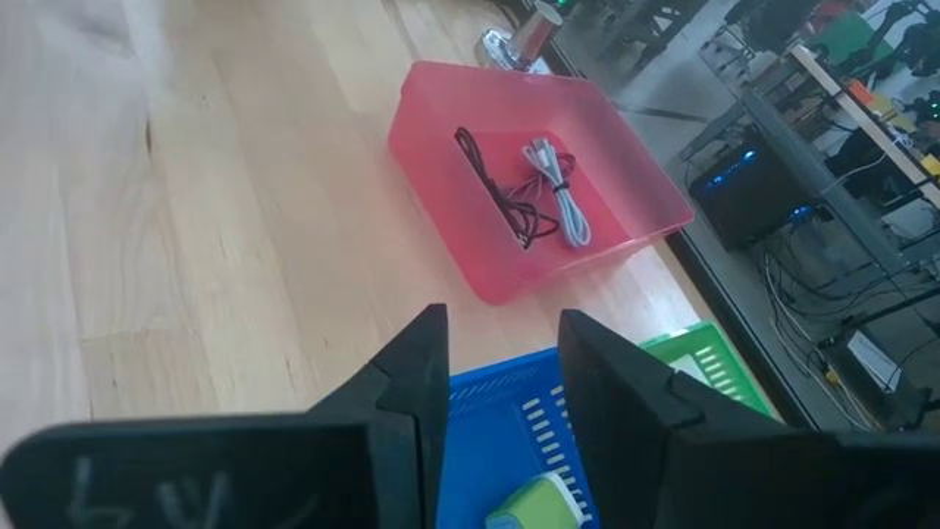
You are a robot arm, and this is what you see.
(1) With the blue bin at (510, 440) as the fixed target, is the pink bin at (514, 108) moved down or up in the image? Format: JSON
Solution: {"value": "down"}
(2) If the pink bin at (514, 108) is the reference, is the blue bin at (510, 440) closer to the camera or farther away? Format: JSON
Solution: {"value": "closer"}
